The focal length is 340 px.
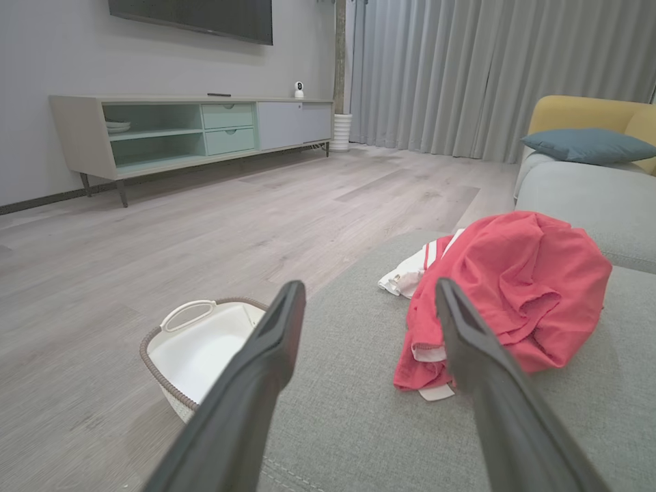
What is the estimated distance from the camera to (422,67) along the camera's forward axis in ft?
11.588

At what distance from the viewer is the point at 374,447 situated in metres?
0.223

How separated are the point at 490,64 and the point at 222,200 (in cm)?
298.0

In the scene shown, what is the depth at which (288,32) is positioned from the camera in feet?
9.532

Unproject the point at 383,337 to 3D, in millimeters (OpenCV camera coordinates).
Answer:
(53, 88, 316)

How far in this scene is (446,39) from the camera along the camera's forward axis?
3.329 metres

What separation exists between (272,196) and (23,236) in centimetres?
108.9

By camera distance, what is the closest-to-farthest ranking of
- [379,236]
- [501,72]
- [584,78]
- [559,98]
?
[379,236]
[559,98]
[584,78]
[501,72]

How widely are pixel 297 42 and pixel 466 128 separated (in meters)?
1.888

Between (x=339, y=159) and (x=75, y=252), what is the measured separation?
2282mm

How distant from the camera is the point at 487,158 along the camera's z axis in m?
3.484

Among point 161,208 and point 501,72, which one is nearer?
point 161,208

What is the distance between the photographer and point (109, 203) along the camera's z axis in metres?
1.816

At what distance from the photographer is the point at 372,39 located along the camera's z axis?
3.717 metres

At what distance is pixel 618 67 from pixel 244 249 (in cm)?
357.0

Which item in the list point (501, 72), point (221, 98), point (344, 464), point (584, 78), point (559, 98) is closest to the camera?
point (344, 464)

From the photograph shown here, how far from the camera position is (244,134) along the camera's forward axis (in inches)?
90.58

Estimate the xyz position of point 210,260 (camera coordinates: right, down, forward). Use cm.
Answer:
(-41.7, 5.4, 125.5)

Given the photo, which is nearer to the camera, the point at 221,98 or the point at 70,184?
the point at 70,184

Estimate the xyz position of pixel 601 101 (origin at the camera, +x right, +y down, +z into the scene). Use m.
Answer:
(2.026, -1.087, 2.247)

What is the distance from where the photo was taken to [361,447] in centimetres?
22.4

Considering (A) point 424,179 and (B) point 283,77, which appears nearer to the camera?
(A) point 424,179

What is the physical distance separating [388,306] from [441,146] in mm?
3743
